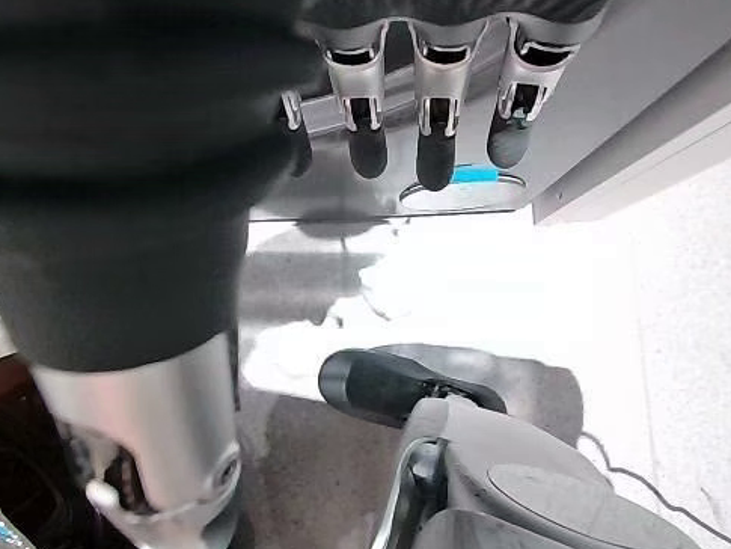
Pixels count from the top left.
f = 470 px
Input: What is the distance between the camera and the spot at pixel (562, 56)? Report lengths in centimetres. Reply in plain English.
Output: Looking through the camera, the spot at pixel (562, 56) is about 12.1 centimetres away.
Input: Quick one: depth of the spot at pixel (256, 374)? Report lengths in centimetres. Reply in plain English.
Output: Along the camera's viewing axis, the spot at pixel (256, 374) is 52.9 centimetres out.
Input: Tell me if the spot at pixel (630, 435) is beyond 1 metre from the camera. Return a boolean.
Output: False
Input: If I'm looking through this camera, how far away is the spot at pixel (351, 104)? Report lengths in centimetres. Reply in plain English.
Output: The range from the camera to the spot at pixel (351, 104) is 15.1 centimetres.
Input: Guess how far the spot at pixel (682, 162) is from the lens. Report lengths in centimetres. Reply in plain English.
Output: In camera coordinates, the spot at pixel (682, 162) has a depth of 32.1 centimetres.
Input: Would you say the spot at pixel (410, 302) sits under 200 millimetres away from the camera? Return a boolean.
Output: False
